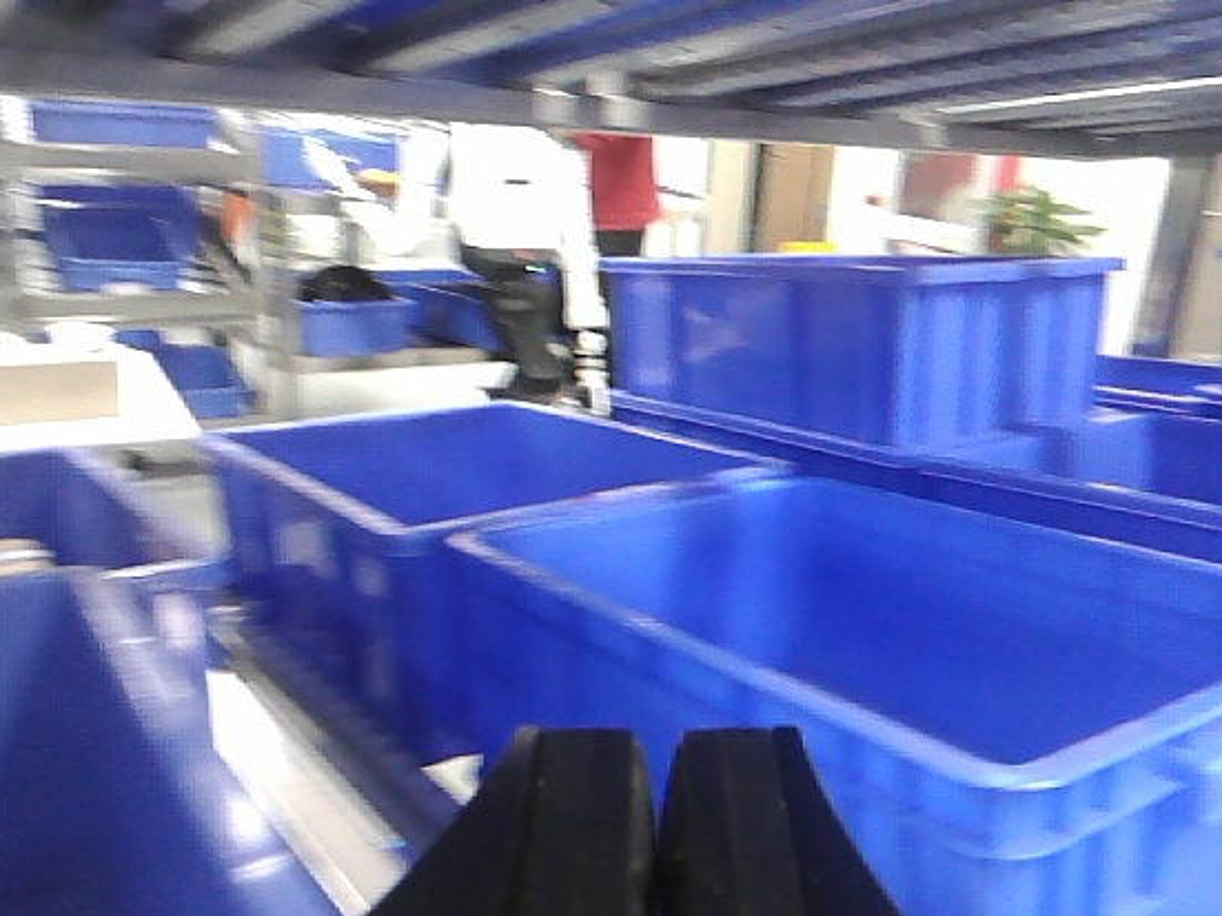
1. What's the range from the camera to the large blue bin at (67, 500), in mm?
I'd estimate 917 millimeters.
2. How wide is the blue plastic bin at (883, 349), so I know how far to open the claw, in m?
0.154 meters wide.
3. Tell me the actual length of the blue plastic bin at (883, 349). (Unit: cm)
My estimate is 49.4 centimeters.
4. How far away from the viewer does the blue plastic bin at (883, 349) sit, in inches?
I'd say 35.9 inches.
